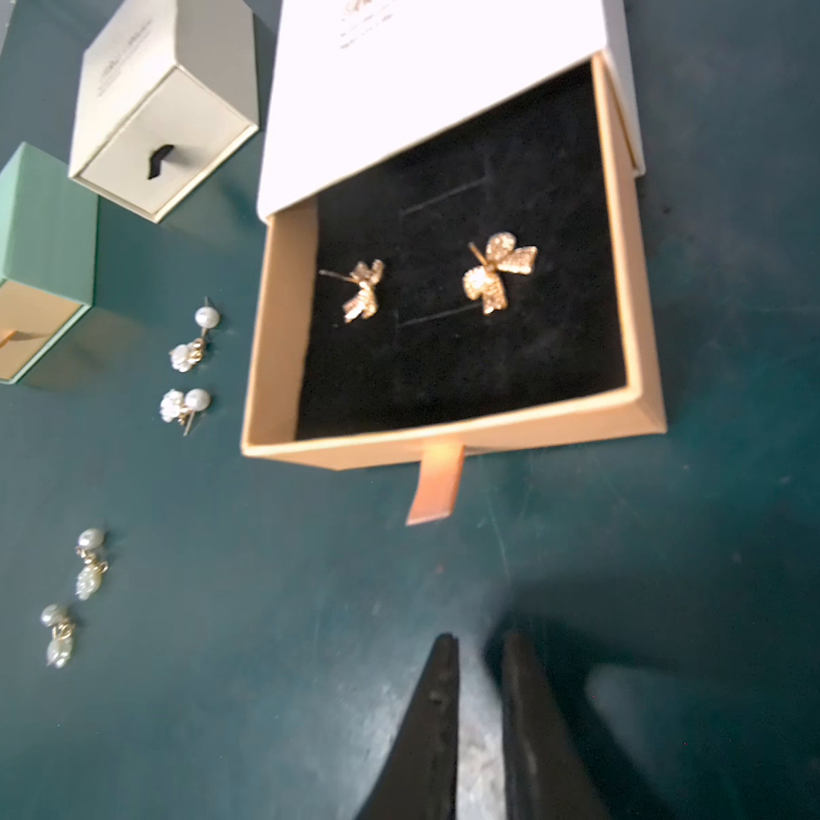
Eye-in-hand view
What is the forward (approach-axis) distance from the jaw tips to the white cardboard jewelry box at x=427, y=93? Don't use digits. Six centimetres
What's the vertical misalignment between the gripper heading and the white cardboard jewelry box at x=427, y=93, seen in the wrist cam? Don't use digits. Ten centimetres up
How far does the white cardboard jewelry box at x=427, y=93 sit to either side of the jaws? Don't use digits. One centimetre left
